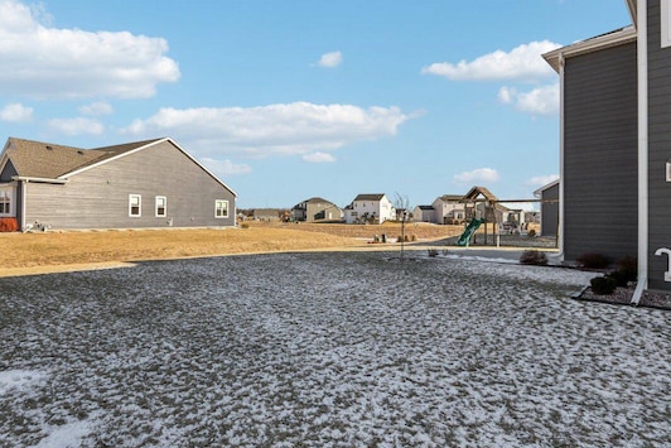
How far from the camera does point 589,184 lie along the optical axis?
1303 centimetres

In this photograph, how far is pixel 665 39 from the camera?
27.0 ft

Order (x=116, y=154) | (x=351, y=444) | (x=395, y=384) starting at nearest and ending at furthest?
(x=351, y=444) < (x=395, y=384) < (x=116, y=154)

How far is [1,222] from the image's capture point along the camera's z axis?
70.0 feet

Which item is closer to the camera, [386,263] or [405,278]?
[405,278]

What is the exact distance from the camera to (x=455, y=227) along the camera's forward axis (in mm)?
53083

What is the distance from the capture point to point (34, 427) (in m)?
3.53

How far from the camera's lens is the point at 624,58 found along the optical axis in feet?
40.5

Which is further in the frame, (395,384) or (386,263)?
(386,263)

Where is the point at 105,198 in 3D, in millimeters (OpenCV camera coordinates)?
(-15723, -1734, 25505)

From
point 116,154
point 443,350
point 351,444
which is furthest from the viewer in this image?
point 116,154

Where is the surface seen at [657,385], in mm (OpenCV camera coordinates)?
(3532, 1768, 4559)

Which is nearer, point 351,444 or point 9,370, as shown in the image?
point 351,444

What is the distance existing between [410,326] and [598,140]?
10.4 metres

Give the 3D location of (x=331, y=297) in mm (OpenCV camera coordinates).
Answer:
(-121, 1685, 9070)

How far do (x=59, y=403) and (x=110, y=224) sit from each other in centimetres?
2517

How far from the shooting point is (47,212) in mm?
22821

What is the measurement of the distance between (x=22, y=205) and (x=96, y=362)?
2299 centimetres

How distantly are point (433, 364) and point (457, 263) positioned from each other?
10536 mm

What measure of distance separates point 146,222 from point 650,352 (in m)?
29.0

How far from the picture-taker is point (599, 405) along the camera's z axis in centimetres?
414

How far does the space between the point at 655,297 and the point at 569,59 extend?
8.87m

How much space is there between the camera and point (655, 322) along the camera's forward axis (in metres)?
6.75
